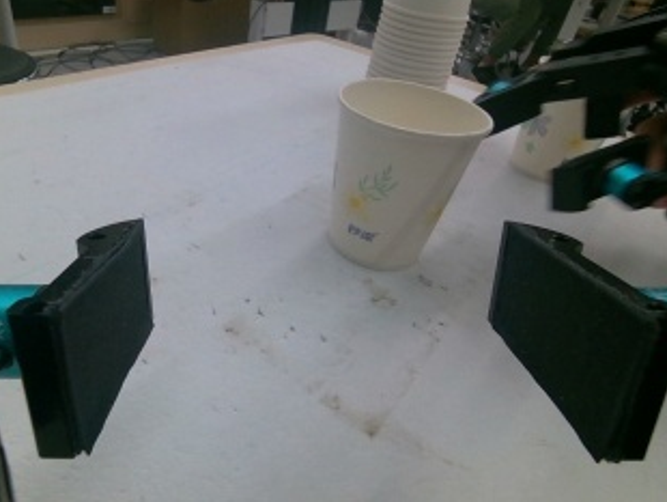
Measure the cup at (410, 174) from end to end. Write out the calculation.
True size ≈ 9.6 cm
Endpoints: (403, 266), (418, 84)
Size in pixels = √((418 − 403)² + (266 − 84)²) = 183 px
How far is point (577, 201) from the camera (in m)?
0.196
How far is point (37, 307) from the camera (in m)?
0.068
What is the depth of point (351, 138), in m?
0.214
